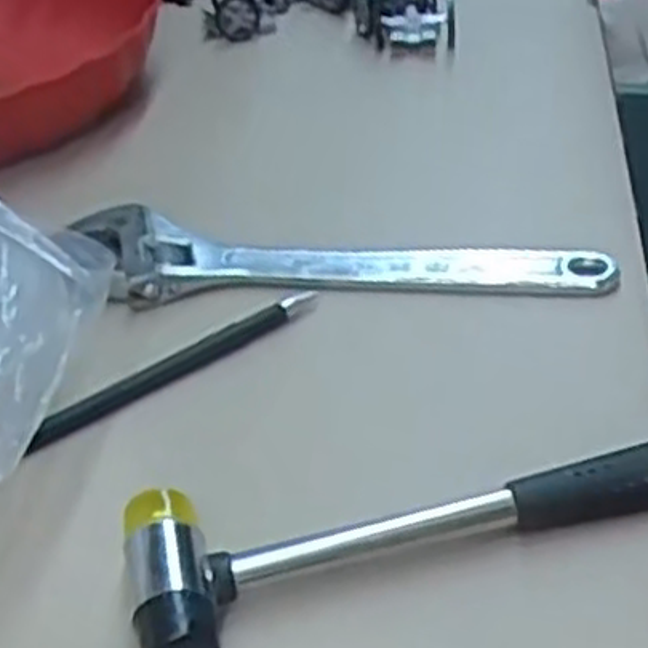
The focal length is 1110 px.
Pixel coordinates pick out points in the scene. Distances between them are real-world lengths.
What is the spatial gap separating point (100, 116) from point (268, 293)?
193mm

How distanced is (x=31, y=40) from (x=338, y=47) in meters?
0.189

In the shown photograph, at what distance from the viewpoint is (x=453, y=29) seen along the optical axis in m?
0.667

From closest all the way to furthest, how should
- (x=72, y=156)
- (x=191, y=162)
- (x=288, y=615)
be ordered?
(x=288, y=615), (x=72, y=156), (x=191, y=162)

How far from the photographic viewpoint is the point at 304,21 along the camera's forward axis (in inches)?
28.19

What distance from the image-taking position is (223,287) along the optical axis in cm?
47.8

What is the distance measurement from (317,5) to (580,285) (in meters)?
0.348

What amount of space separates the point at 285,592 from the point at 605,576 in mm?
100

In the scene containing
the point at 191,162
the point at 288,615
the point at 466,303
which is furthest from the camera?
the point at 191,162

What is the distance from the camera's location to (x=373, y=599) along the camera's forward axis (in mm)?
329

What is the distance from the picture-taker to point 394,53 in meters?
0.664

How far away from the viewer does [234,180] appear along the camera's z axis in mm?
772

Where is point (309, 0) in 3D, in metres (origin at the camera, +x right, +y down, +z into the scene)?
(-0.009, -0.206, 0.729)

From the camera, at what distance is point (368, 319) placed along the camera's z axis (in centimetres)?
45.4

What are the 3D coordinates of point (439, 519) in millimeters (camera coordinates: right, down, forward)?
(35, 60, 336)

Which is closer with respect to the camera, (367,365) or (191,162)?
(367,365)

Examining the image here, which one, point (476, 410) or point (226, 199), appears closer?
point (476, 410)

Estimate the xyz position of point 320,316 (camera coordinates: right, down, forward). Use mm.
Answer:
(-1, -3, 457)

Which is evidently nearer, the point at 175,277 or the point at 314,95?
the point at 175,277

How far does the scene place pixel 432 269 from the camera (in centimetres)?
46.7

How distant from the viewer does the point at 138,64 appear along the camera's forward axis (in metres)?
0.596

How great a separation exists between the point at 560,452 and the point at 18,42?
1.507 ft

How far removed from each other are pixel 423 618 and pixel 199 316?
0.189 meters
